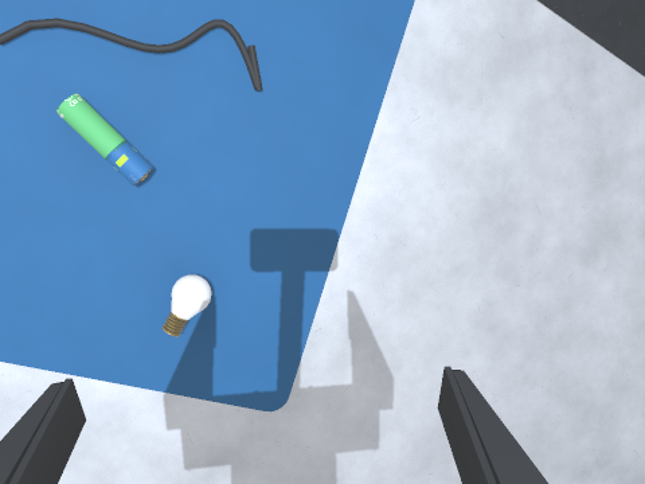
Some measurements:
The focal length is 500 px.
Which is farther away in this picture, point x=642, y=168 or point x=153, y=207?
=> point x=642, y=168
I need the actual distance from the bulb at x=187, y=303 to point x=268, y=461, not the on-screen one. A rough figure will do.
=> approximately 157 millimeters
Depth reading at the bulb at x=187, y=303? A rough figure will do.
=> approximately 335 millimeters
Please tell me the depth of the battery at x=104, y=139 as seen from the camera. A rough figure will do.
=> approximately 314 millimeters
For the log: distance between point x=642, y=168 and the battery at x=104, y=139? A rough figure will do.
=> approximately 451 millimeters
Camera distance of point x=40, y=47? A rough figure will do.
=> approximately 313 millimeters
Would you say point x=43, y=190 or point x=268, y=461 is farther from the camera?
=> point x=268, y=461
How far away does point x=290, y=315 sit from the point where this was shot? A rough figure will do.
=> approximately 384 millimeters
